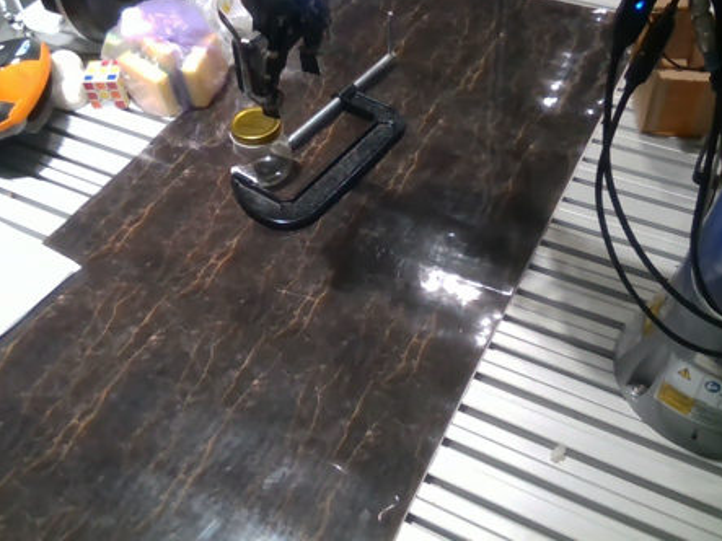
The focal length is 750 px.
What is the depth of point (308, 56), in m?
0.84
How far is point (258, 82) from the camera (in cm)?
74.2
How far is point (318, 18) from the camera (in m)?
0.83
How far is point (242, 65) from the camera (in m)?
0.73
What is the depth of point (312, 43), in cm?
82.9
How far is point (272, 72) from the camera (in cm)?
76.2
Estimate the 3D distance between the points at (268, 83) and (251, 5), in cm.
7.9
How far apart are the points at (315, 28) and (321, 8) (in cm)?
2.6
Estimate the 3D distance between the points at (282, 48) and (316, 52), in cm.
8.6
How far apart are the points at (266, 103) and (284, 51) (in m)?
0.06
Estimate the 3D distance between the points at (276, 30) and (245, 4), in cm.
3.8
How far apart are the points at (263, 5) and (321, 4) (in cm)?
10.7
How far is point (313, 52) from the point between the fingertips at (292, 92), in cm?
5.0
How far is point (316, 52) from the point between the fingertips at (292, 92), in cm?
5.2
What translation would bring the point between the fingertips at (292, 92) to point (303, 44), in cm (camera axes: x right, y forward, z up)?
1.2, 0.3, 5.3
